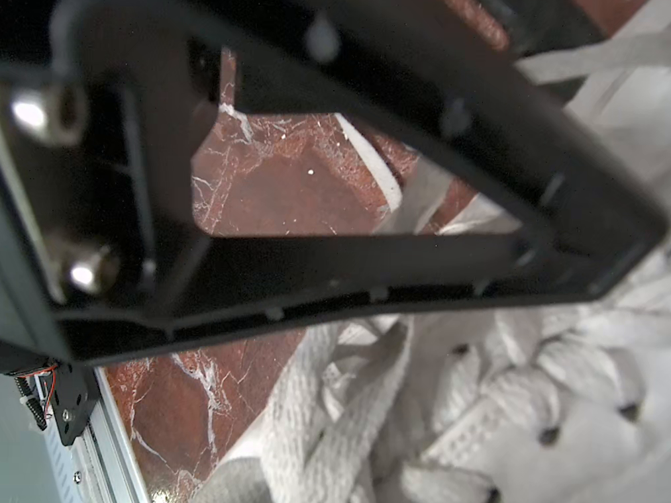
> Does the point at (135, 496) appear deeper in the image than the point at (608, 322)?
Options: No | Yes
Yes
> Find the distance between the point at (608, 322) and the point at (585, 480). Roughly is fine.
2 centimetres
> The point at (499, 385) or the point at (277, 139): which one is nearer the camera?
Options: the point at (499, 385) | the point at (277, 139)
the point at (499, 385)
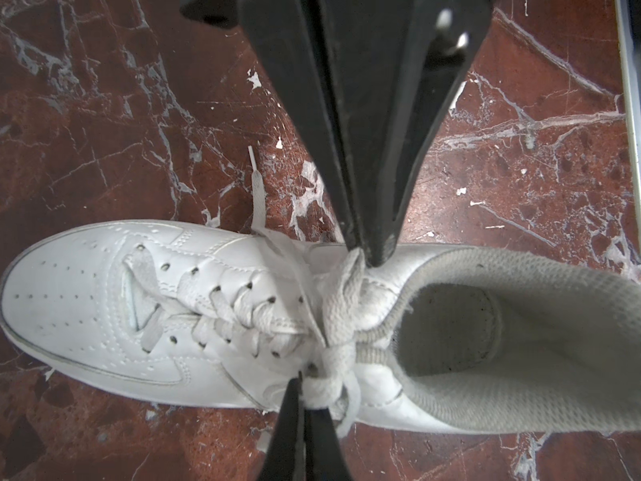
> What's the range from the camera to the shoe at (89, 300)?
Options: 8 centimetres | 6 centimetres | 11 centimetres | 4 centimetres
11 centimetres
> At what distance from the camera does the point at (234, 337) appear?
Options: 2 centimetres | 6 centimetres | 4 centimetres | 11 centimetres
11 centimetres
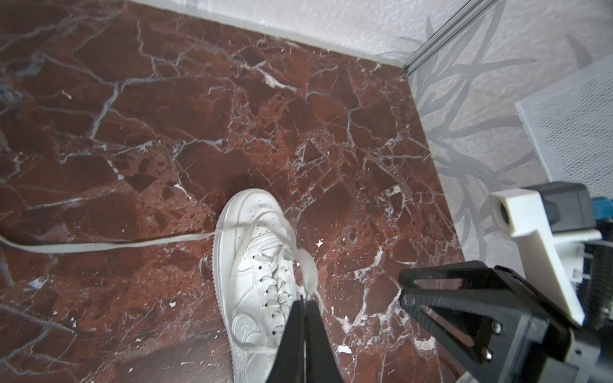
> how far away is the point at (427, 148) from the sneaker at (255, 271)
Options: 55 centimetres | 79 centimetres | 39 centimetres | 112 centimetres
55 centimetres
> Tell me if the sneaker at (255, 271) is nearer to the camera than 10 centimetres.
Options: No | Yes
No
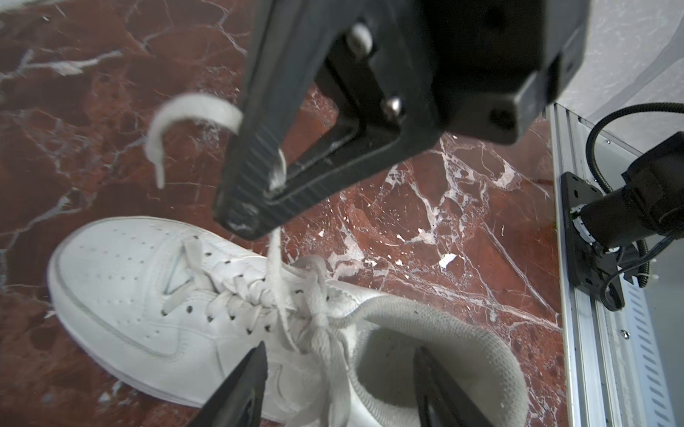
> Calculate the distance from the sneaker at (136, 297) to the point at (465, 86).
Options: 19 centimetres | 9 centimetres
19 centimetres
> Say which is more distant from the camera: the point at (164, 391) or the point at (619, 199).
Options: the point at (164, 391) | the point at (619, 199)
the point at (619, 199)
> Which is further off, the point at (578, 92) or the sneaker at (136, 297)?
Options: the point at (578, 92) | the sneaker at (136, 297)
the point at (578, 92)
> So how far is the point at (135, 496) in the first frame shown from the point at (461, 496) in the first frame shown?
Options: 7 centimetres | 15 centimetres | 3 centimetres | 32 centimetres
32 centimetres
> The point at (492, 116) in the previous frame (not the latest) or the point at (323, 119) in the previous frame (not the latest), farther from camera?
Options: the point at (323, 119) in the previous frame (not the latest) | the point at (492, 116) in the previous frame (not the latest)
the point at (492, 116) in the previous frame (not the latest)
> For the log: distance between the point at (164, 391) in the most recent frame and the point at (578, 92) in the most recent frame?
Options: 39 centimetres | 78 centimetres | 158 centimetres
78 centimetres
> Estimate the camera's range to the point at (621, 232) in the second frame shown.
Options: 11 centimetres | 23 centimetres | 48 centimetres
23 centimetres
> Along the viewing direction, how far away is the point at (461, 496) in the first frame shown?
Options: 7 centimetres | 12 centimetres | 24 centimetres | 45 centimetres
7 centimetres
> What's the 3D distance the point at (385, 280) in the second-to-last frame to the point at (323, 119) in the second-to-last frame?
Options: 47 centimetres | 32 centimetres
32 centimetres
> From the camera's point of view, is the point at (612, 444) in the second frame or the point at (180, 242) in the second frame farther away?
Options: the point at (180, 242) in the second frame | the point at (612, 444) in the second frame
the point at (612, 444) in the second frame
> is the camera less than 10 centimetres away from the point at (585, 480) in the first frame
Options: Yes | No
Yes
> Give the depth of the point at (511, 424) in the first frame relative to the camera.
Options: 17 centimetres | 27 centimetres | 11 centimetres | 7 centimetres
7 centimetres
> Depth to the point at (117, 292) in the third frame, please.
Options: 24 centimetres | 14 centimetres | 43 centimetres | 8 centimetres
24 centimetres
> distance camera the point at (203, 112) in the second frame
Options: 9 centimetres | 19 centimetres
19 centimetres
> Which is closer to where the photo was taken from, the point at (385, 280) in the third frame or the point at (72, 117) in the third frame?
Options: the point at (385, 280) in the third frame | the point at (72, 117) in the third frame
the point at (72, 117) in the third frame
